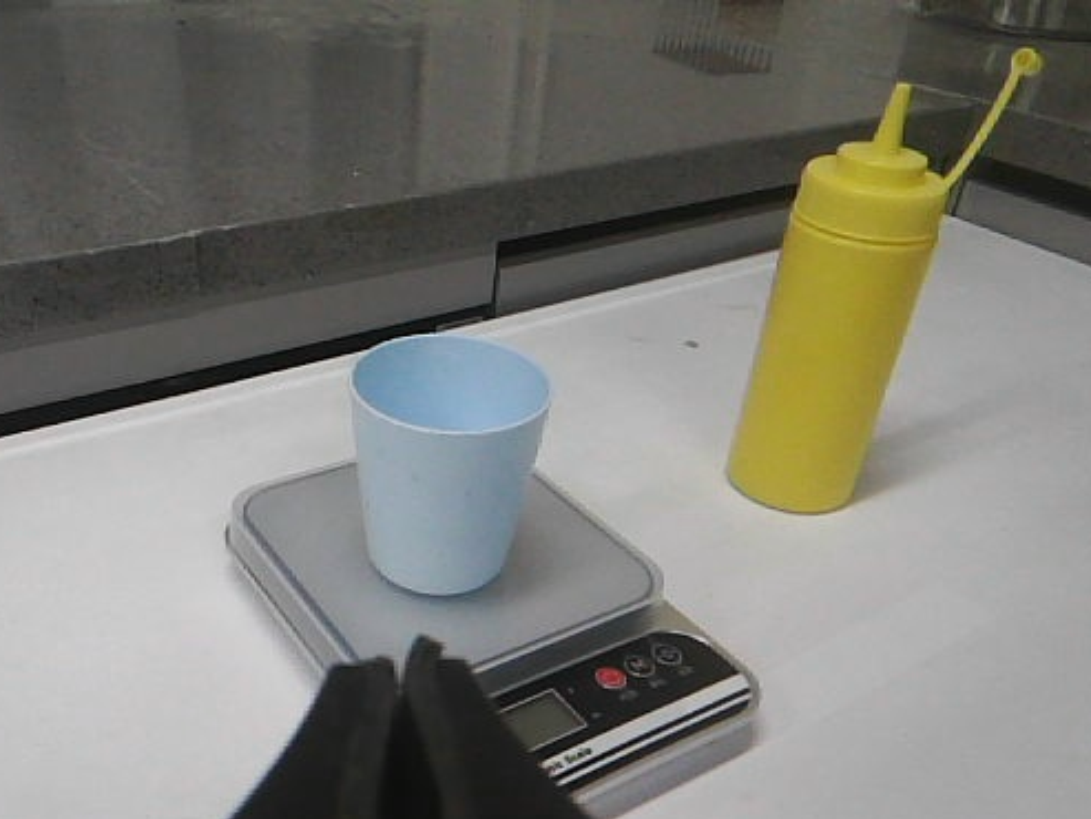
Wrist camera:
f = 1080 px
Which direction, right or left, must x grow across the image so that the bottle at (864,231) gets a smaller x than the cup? left
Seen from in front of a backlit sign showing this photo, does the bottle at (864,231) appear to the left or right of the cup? right
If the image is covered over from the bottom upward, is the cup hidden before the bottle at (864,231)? yes
